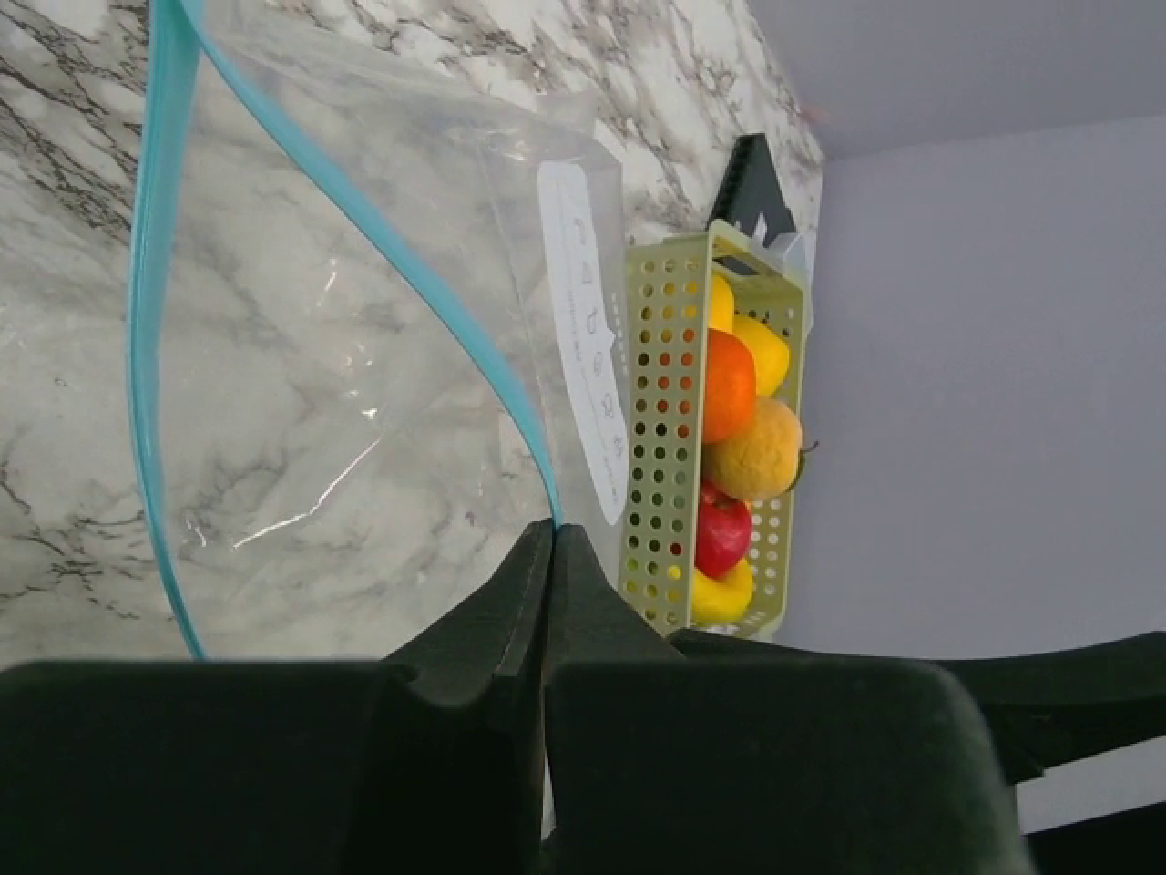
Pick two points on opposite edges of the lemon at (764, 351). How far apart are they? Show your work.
Real span ≈ 5.8 cm
Opposite edges: (751, 318), (779, 385)
Span in pixels = √((779 - 751)² + (385 - 318)²) = 73 px
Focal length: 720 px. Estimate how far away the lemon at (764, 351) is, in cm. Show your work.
Distance from the camera = focal length · real span / span in pixels = 720 · 5.8 / 73 = 57.2 cm
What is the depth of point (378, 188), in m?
0.324
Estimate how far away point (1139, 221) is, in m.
0.761
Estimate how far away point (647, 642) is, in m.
0.083
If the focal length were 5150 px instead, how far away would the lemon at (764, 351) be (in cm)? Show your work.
Distance from the camera = focal length · real span / span in pixels = 5150 · 5.8 / 73 = 409.2 cm
